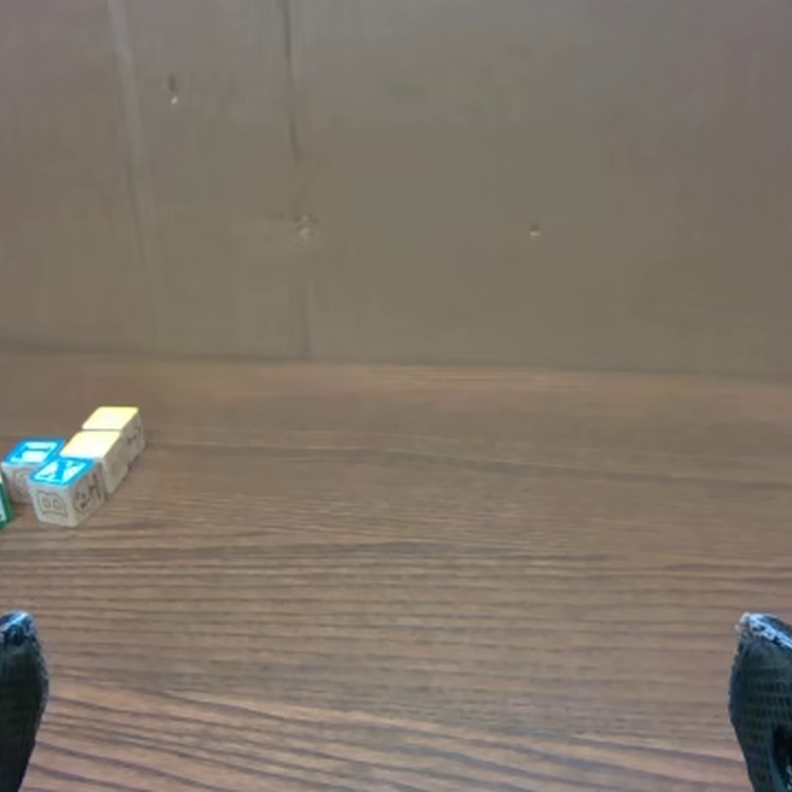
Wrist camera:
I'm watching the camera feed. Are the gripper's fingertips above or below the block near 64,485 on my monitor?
below
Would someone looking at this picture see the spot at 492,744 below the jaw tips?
yes
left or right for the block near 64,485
left
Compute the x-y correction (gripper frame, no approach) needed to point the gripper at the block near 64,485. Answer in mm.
190 millimeters left, 153 millimeters down
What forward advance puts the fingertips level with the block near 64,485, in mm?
about 287 millimeters
